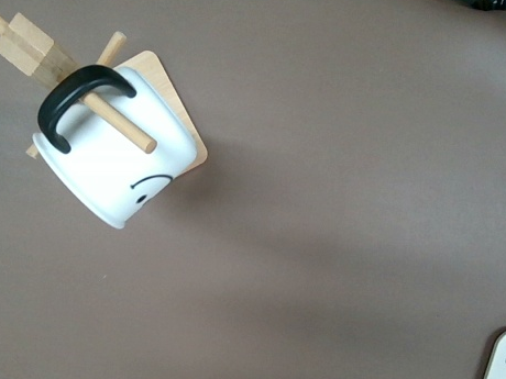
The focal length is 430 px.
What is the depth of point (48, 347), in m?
0.605
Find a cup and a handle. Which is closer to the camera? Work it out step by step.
Cup: pixel (114, 178), depth: about 29.1 cm
Handle: pixel (95, 76), depth: about 25.6 cm
Compare the depths: 25.6 < 29.1
Closer: handle
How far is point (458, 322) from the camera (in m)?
0.624
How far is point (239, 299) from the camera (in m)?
0.608
